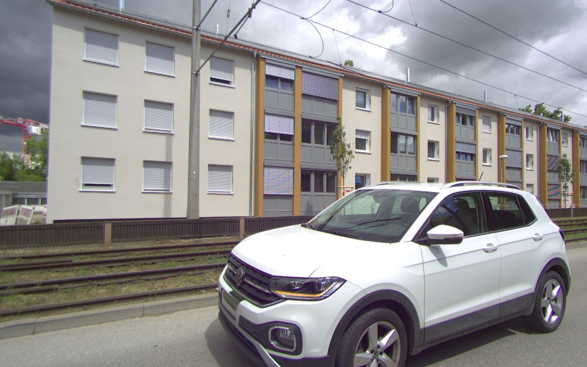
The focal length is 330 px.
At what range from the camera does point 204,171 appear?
53.2ft

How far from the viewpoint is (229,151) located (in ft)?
55.3

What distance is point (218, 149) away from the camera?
1656 cm

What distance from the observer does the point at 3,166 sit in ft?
180

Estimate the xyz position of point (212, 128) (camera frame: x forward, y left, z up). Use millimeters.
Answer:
(16618, 4072, 2661)

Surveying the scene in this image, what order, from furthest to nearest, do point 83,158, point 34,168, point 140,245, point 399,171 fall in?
1. point 34,168
2. point 399,171
3. point 83,158
4. point 140,245

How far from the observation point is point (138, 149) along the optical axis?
14792 mm

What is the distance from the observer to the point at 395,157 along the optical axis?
22.0 metres

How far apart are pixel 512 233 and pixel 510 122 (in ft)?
102

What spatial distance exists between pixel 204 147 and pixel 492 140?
24686mm

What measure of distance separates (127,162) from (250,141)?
5.90 metres

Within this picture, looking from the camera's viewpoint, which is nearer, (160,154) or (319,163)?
(160,154)

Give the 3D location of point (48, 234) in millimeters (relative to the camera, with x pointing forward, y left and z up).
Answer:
(8639, 6422, -1283)

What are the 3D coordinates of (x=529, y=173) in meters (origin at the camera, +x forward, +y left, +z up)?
(31.16, -22.24, 0.93)

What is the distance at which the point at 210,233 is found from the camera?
423 inches

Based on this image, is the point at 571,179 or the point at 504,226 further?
the point at 571,179

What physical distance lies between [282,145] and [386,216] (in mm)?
13787

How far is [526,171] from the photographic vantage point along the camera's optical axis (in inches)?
1217

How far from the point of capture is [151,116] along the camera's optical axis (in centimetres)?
1525

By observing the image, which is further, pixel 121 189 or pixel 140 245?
pixel 121 189

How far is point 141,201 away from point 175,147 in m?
2.79

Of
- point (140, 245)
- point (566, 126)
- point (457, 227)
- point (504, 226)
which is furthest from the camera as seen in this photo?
point (566, 126)

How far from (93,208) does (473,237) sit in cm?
1481
